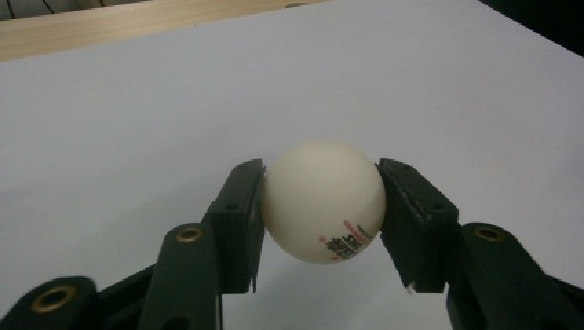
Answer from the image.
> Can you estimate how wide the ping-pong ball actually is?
3.2 centimeters
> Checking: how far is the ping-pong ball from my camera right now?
6.9 centimeters
